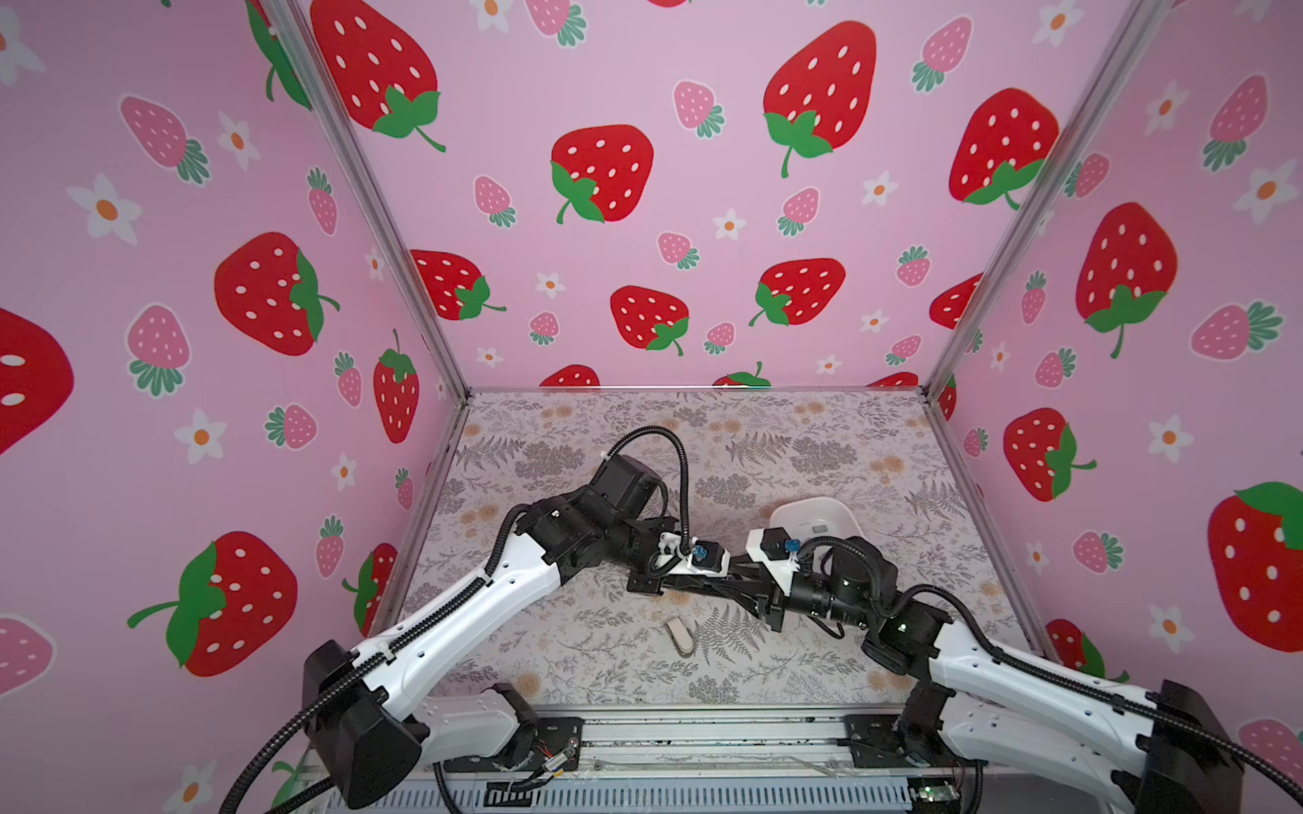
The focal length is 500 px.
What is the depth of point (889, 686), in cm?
80.9
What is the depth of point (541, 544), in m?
0.500
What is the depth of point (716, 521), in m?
1.005
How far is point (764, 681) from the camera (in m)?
0.816
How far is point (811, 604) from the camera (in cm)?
62.9
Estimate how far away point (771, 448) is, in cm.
112.9
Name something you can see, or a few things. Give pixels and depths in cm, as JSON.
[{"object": "beige eraser block", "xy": [676, 629], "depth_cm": 84.3}]
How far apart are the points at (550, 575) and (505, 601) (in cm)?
4.8
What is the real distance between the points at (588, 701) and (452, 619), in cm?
44.7
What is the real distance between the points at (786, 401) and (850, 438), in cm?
17.5
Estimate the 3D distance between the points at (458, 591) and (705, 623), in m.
0.523
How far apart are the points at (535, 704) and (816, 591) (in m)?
0.496
